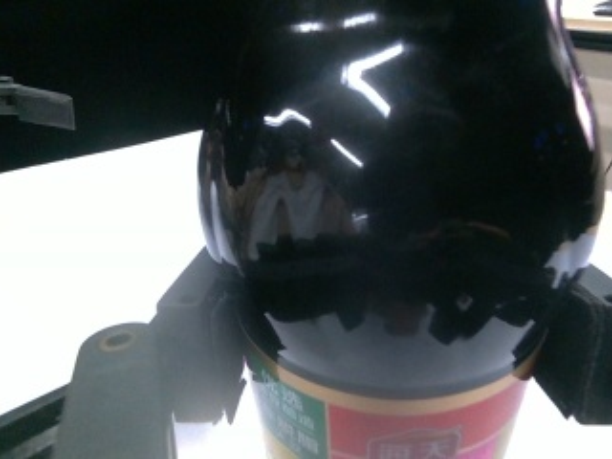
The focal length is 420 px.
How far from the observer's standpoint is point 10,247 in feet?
1.13

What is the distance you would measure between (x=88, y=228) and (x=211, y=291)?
33.4cm

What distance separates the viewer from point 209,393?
7.7cm

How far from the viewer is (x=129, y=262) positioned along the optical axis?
32.1 cm

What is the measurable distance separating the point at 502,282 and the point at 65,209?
1.390 feet

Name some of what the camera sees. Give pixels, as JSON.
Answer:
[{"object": "glossy dark glass", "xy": [396, 192]}]

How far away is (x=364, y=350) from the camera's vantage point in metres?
0.06

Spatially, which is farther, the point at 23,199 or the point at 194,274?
the point at 23,199

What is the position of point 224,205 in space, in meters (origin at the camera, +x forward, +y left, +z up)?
(0.062, 0.012, 0.003)

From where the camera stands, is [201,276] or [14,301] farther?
[14,301]

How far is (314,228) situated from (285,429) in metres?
0.05

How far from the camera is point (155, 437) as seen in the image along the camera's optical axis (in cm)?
4.8

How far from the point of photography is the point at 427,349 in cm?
5.7

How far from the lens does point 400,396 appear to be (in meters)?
0.06

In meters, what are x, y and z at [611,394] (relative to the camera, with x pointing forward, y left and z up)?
(0.070, -0.055, -0.030)

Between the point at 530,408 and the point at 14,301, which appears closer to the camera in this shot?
the point at 530,408

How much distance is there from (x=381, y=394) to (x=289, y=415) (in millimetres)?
21

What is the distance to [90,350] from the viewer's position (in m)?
0.06
